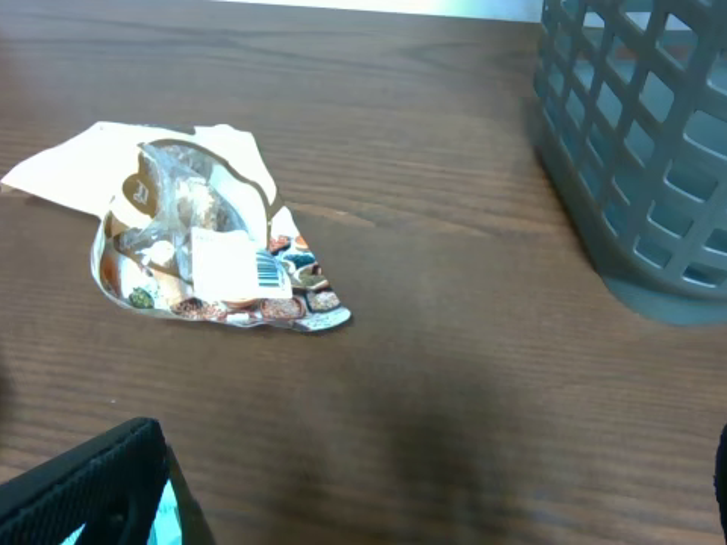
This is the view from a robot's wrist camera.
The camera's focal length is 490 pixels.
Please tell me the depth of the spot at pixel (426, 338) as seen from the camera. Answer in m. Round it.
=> Roughly 0.26 m.
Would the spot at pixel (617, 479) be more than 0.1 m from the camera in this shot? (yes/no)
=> Yes
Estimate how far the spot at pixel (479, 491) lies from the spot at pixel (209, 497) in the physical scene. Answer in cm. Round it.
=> Roughly 11 cm in a straight line.
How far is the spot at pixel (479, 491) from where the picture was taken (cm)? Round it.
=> About 21 cm from the camera.
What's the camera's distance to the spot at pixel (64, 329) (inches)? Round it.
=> Roughly 11 in.
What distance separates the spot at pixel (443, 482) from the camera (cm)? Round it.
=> The camera is 21 cm from the spot at pixel (443, 482).
